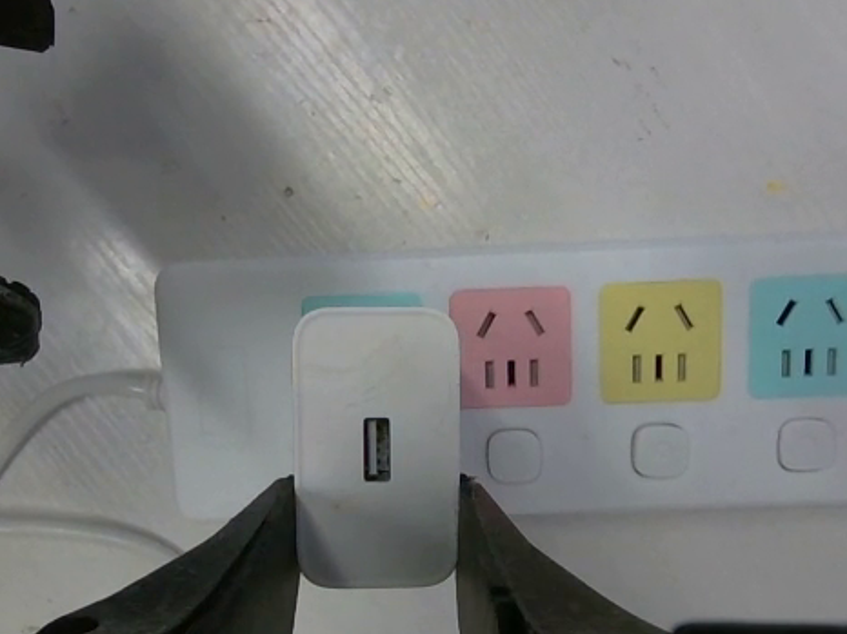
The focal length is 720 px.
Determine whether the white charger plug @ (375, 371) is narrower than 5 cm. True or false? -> true
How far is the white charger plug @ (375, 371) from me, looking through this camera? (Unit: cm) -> 13.4 cm
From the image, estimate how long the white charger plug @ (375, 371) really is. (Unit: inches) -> 2.1 in
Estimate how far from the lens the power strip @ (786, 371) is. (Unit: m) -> 0.201 m
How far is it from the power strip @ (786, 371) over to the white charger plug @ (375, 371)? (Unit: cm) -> 13.2 cm
